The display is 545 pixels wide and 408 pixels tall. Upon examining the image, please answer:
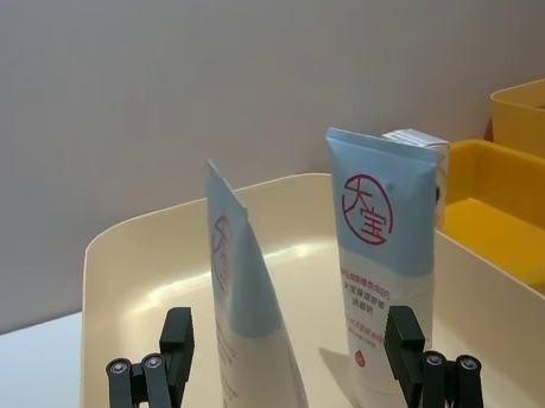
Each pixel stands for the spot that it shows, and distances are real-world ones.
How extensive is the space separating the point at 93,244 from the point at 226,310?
0.231 meters

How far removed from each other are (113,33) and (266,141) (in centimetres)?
16.3

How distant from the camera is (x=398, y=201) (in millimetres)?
222

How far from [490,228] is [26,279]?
458 mm

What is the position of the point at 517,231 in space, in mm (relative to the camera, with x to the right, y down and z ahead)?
(245, 28, 463)

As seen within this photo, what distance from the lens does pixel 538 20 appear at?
20.12 inches

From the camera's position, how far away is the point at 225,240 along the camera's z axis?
20.6 cm

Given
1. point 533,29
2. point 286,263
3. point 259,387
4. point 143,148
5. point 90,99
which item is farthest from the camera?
point 533,29

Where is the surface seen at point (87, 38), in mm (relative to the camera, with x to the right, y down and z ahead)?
(-148, -132, 381)

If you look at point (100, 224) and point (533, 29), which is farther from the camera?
point (533, 29)

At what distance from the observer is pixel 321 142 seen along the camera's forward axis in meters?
0.478

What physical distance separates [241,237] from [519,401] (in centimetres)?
21.2

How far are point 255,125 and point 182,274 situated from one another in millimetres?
163

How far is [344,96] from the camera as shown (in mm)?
470

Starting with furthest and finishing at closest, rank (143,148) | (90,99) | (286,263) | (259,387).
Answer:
(286,263)
(143,148)
(90,99)
(259,387)

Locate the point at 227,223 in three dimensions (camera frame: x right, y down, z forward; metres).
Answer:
(-0.019, 0.009, 0.202)

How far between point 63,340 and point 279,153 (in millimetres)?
267

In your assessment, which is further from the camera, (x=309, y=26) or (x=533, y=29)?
(x=533, y=29)

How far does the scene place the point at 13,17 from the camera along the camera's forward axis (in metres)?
0.361

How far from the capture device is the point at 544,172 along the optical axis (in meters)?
0.439

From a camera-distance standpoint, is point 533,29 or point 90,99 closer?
point 90,99

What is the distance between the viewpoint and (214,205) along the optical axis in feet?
0.735

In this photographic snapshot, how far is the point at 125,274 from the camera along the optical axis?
1.418 ft
